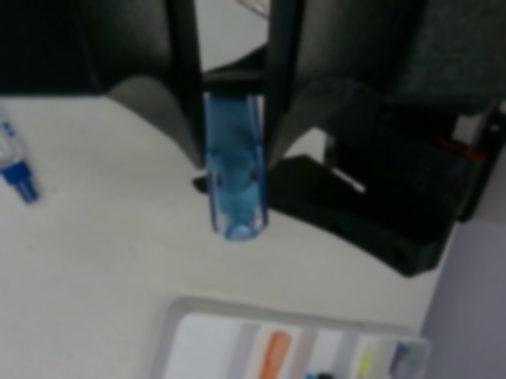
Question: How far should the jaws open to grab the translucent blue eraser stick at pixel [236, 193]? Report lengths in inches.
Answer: A gripper closing on the translucent blue eraser stick at pixel [236, 193] needs an opening of about 0.9 inches.

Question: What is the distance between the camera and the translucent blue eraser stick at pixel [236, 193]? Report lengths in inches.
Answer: The z-distance from the camera to the translucent blue eraser stick at pixel [236, 193] is 5.2 inches.

